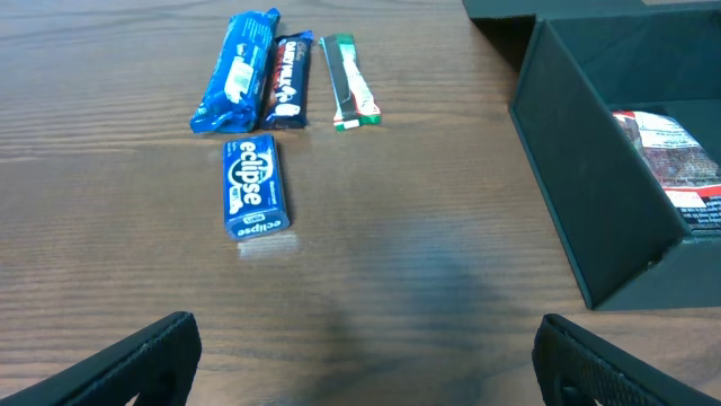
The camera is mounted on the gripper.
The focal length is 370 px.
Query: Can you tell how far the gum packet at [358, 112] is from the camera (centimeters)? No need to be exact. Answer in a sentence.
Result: The gum packet at [358, 112] sits 30 cm from the camera.
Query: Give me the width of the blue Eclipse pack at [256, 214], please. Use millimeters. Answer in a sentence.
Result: Edge to edge, the blue Eclipse pack at [256, 214] spans 38 mm.
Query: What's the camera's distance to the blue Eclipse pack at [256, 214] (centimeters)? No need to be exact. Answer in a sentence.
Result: The camera is separated from the blue Eclipse pack at [256, 214] by 23 cm.
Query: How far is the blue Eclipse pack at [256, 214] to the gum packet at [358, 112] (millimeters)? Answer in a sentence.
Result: The distance from the blue Eclipse pack at [256, 214] to the gum packet at [358, 112] is 125 mm.
